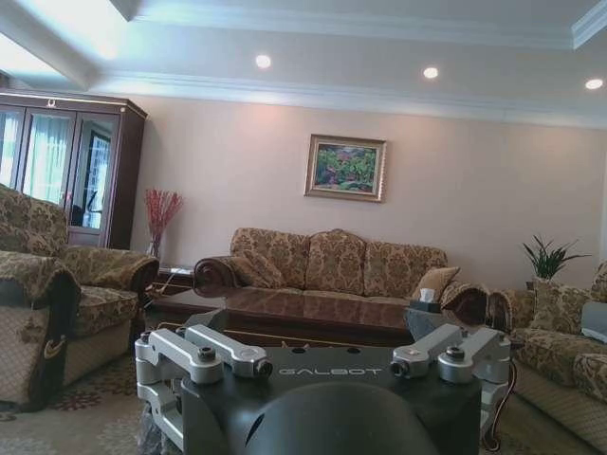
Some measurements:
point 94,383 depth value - 1.92 m.
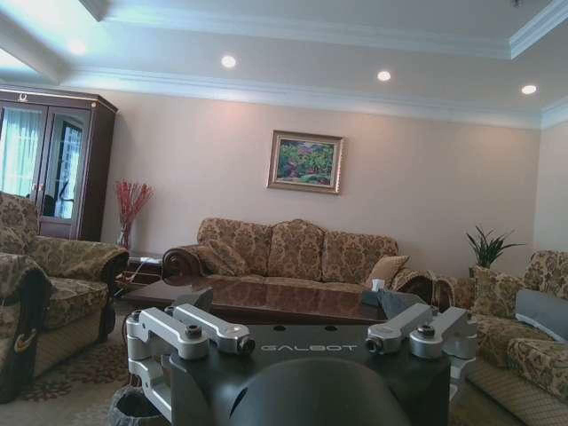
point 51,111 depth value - 3.43 m.
